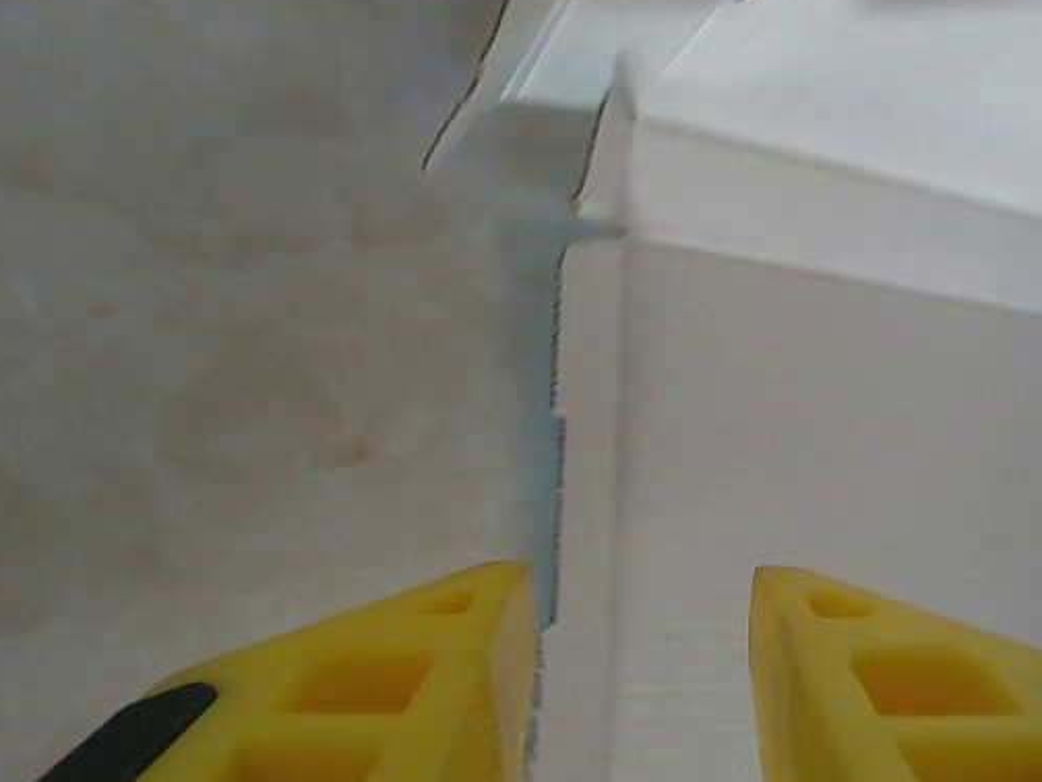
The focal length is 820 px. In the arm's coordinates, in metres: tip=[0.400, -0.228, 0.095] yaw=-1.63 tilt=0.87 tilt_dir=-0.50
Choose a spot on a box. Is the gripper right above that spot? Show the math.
Box: at (898, 449)
Where the gripper would land: (465, 588)
Offset right in the picture ~ 0.110 m
Offset up in the picture ~ 0.034 m
Picture right, in the arm's axes = (cos(yaw), sin(yaw)) = (cos(-1.63), sin(-1.63)) = (-0.059, -0.998)
Picture up, in the arm's axes = (-sin(yaw), cos(yaw)) = (0.998, -0.059)
Move = offset right * picture right + offset up * picture up = 0.110 * (-0.059, -0.998) + 0.034 * (0.998, -0.059) = (0.027, -0.112) m
Target = tip + move = (0.400, -0.228) + (0.027, -0.112) = (0.427, -0.340) m
Distance to move = sqrt(0.027**2 + (-0.112)**2) = 0.115 m
Lined up (within 0.02 m)? 0.115 >= 0.02, so no
